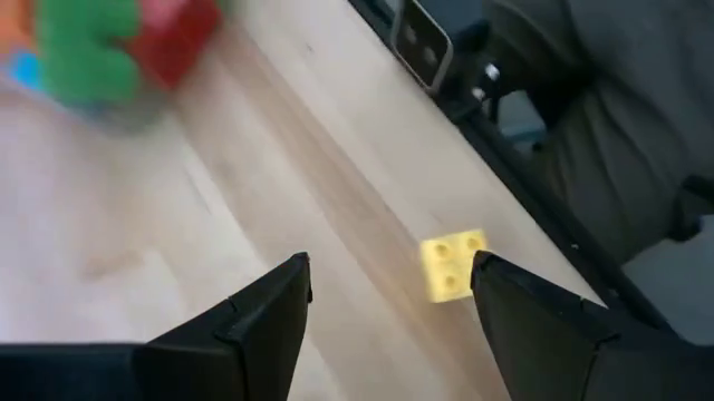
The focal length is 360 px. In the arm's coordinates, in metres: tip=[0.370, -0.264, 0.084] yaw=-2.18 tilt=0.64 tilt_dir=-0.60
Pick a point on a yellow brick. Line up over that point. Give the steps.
Yellow brick: at (447, 251)
Where the gripper would land: (380, 288)
Offset right in the picture ≈ 0.035 m
Offset up in the picture ≈ 0.018 m
Picture right, in the arm's axes = (cos(yaw), sin(yaw)) = (cos(-2.18), sin(-2.18)) = (-0.572, -0.820)
Picture up, in the arm's axes = (-sin(yaw), cos(yaw)) = (0.820, -0.572)
Move = offset right × picture right + offset up × picture up = 0.035 × (-0.572, -0.820) + 0.018 × (0.820, -0.572) = (-0.005, -0.039) m
Target = tip + move = (0.370, -0.264) + (-0.005, -0.039) = (0.365, -0.303) m
Distance to move = √((-0.005)² + (-0.039)²) = 0.039 m
Lined up before moving (within 0.02 m)? 0.039 ≥ 0.02, so no
